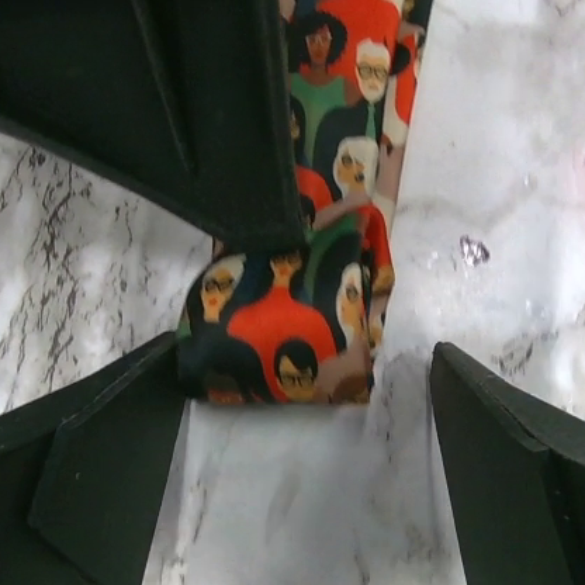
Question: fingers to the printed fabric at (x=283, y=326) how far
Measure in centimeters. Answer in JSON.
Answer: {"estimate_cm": 2.7}

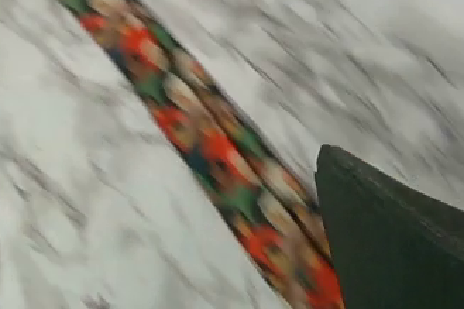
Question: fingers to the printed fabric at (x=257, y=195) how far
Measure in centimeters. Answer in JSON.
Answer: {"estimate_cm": 16.6}

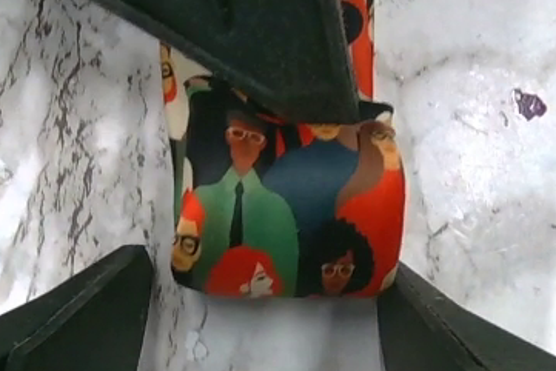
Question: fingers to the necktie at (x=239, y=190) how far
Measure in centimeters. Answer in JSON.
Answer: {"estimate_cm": 3.6}

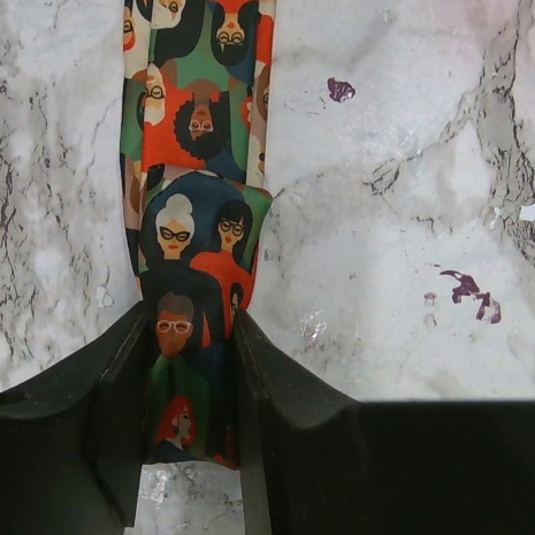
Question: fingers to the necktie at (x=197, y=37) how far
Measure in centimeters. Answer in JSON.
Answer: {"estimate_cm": 9.0}

